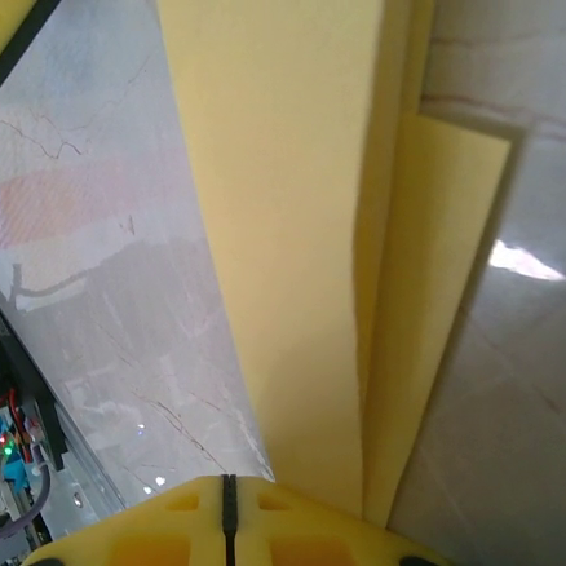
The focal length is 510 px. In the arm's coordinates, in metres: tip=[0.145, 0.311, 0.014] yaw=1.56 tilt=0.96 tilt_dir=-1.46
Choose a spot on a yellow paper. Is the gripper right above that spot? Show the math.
Yellow paper: pixel (287, 84)
Going straight down, the gripper lands at: (267, 481)
Error right in the picture ~ 0.006 m
Error up in the picture ~ 0.071 m
Picture right, in the arm's axes = (cos(yaw), sin(yaw)) = (cos(1.56), sin(1.56)) = (0.011, 1.000)
Picture up, in the arm's axes = (-sin(yaw), cos(yaw)) = (-1.000, 0.011)
Move = error right * picture right + error up * picture up = 0.006 * (0.011, 1.000) + 0.071 * (-1.000, 0.011) = (-0.071, 0.007) m
Goal = tip + move = (0.145, 0.311) + (-0.071, 0.007) = (0.074, 0.318) m
Distance to move = sqrt((-0.071)**2 + 0.007**2) = 0.071 m
Lined up (within 0.02 m)? 0.071 >= 0.02, so no
